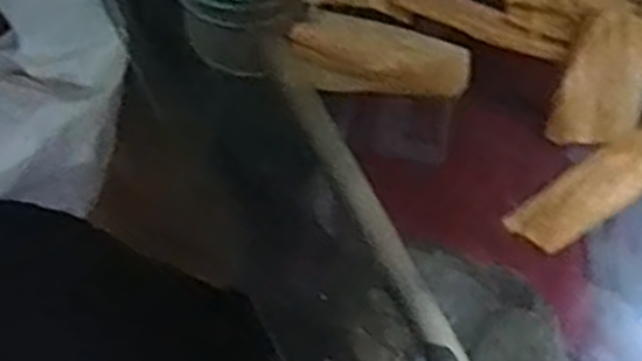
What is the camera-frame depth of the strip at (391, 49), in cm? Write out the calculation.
Opposite edges: (288, 39), (470, 78)
True size parallel to the image plane ~ 7.7 cm
Size in pixels = sqrt((470 - 288)**2 + (78 - 39)**2) = 186 px
Focal length ~ 930 px
Distance from the camera = focal length * true size / size in pixels = 930 * 7.7 / 186 = 38.5 cm
